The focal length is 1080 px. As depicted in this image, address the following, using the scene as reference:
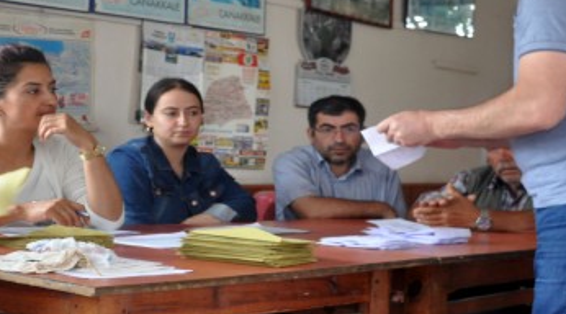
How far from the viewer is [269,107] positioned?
5443 millimetres

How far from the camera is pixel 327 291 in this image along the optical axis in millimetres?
2407

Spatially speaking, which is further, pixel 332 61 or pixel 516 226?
pixel 332 61

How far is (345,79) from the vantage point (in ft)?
19.4

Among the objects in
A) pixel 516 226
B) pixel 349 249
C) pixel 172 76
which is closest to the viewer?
pixel 349 249

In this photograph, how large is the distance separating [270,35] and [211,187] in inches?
67.5

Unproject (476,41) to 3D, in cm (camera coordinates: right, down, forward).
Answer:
(123, -73, 702)

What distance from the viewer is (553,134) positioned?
6.88ft

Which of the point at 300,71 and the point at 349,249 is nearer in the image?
the point at 349,249

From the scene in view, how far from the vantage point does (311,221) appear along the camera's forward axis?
3682 mm

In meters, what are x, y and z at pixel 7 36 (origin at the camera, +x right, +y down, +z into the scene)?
(-1.07, -0.47, 4.14)

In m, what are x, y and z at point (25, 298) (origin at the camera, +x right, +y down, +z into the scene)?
(-0.49, 0.27, 2.02)

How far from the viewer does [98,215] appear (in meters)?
3.18

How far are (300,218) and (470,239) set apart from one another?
907 millimetres

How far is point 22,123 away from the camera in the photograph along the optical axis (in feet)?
10.4

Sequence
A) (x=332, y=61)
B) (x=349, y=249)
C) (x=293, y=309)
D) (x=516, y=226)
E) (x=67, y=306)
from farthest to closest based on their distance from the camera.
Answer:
1. (x=332, y=61)
2. (x=516, y=226)
3. (x=349, y=249)
4. (x=293, y=309)
5. (x=67, y=306)

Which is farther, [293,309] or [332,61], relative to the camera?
[332,61]

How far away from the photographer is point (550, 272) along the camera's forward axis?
211 cm

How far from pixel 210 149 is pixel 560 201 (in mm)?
3118

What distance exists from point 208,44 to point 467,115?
310 centimetres

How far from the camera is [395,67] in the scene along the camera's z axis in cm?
630

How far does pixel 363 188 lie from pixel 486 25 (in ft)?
10.6

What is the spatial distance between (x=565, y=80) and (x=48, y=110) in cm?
171
